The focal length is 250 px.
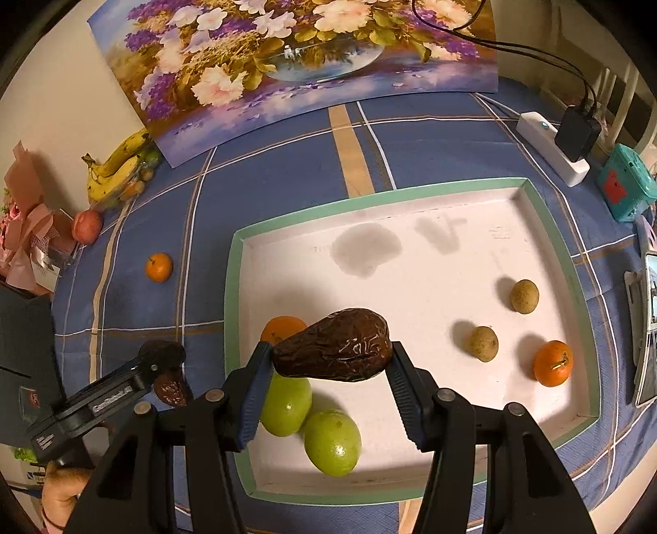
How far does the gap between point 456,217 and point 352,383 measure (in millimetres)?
168

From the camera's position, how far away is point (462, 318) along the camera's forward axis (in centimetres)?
17.2

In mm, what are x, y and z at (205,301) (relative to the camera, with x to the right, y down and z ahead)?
(-124, 20, 235)

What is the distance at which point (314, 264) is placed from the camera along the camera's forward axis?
8.57 inches

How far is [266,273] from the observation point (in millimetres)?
226

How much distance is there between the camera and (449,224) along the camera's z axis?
0.202 meters

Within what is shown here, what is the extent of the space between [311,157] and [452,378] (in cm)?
26.3

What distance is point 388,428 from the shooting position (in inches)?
6.17

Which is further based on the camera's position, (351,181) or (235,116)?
(235,116)

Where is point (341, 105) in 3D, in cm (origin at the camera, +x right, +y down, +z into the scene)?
(2.0, -25.9, 30.5)

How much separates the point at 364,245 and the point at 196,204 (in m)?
0.229

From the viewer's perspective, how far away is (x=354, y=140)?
10.20 inches

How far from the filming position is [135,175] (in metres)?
0.334

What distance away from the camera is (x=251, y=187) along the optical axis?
27.2cm

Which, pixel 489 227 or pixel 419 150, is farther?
pixel 419 150

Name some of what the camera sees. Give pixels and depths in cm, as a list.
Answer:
- green-rimmed tray [232, 288]: 20.4 cm
- wrinkled brown avocado [333, 345]: 9.8 cm
- orange [283, 327]: 17.2 cm

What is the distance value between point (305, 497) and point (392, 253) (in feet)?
0.680

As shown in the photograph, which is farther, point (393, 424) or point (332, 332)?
point (393, 424)
